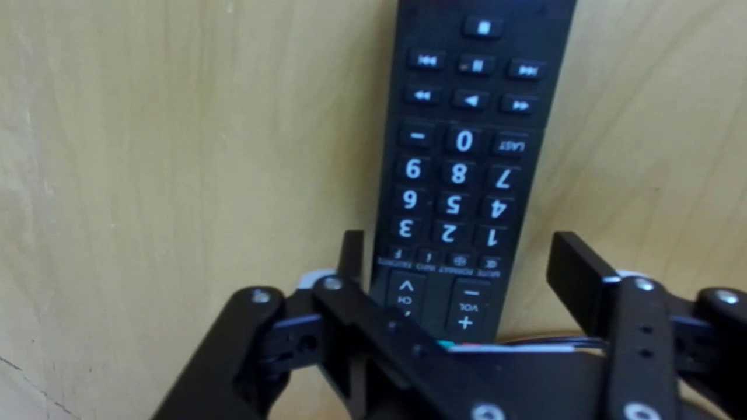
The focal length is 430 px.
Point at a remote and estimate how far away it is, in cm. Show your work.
Location: (460, 158)
Edge pixels: (383, 157), (534, 173)
Apparent size = √((534 - 383)² + (173 - 157)²) = 152 px
True size ≈ 4.9 cm
Depth = focal length × true size / apparent size = 430 × 4.9 / 152 = 13.9 cm
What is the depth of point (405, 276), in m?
0.152
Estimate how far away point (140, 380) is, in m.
0.221
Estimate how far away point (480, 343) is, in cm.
16.2
